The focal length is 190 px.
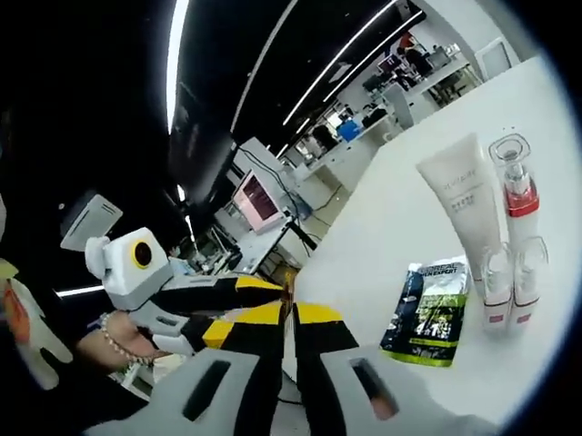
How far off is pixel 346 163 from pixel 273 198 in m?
2.359

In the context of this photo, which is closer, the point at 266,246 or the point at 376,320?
the point at 376,320

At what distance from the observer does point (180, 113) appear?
0.585 meters

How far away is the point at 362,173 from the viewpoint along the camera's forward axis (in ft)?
8.706

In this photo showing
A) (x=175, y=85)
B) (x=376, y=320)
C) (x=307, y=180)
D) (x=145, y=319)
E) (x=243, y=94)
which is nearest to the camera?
(x=145, y=319)

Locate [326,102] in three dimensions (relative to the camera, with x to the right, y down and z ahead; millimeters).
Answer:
(1121, -3488, 4907)

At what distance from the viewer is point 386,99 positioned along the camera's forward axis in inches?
100.03

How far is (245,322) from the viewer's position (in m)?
0.081

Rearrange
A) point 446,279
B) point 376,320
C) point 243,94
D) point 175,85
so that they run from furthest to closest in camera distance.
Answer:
point 243,94 > point 175,85 > point 376,320 > point 446,279

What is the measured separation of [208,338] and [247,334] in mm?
59

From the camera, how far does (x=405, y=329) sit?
7.62 inches

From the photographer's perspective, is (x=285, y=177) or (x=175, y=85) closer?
(x=175, y=85)

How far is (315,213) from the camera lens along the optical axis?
4086mm

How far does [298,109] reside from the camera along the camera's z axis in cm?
493.1

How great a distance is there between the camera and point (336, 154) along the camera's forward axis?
2.863 m

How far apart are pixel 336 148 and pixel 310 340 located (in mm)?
3517

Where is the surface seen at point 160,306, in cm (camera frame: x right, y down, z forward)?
(-12.4, 8.5, 14.2)

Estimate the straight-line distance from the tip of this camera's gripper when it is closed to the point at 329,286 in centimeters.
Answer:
33.9

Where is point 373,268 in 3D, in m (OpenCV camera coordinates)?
(0.176, 0.103, 0.363)

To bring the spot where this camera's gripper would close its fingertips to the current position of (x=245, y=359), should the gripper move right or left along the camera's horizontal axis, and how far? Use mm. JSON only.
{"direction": "left", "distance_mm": 26}

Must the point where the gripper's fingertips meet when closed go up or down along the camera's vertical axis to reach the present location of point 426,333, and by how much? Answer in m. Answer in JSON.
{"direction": "down", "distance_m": 0.088}

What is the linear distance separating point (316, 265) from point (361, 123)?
2.683 metres

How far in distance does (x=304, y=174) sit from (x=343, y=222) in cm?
324.2

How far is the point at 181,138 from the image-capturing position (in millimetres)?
687

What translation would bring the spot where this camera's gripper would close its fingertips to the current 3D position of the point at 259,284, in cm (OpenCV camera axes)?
(-3.8, 0.7, 4.5)

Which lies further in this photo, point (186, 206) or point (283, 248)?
point (283, 248)

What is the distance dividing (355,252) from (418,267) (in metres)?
0.214
